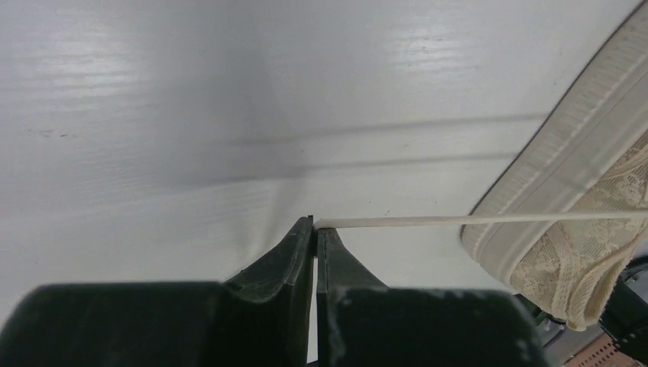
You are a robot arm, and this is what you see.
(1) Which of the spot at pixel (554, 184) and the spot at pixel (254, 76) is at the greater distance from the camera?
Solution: The spot at pixel (554, 184)
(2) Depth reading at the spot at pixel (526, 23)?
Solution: ~15.6 centimetres
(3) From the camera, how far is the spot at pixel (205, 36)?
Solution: ~11.7 centimetres
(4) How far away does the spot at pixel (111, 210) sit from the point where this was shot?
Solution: ~14.8 centimetres
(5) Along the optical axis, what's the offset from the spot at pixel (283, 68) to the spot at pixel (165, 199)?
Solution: ~2.0 centimetres
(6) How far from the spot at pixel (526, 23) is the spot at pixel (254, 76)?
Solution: ~13.0 centimetres
